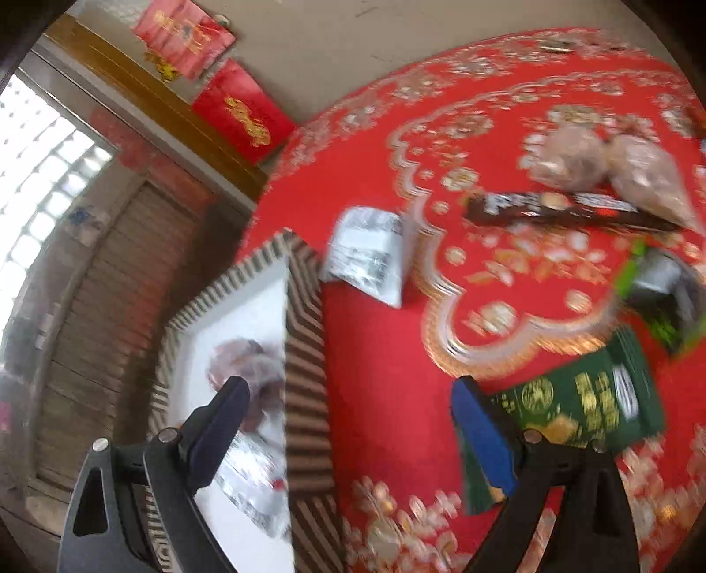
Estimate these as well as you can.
the surface at column 175, row 324-the silvery wrapper at column 251, row 477 closer to camera: the silvery wrapper at column 251, row 477
d(the surface at column 202, row 287, the silvery wrapper at column 251, row 477): 0.455 m
direct distance the surface at column 523, row 294–the striped box at column 305, row 353: 0.122 m
the striped box at column 305, row 353 or the surface at column 453, row 93 nearer camera: the striped box at column 305, row 353
camera depth of the surface at column 202, row 287: 0.495 m
Euclidean the surface at column 270, row 172–the surface at column 175, row 324: 0.531 m
depth order the surface at column 336, row 74 vs the surface at column 445, row 243 - farther: the surface at column 336, row 74
viewer distance to the surface at column 270, row 172: 0.652 m
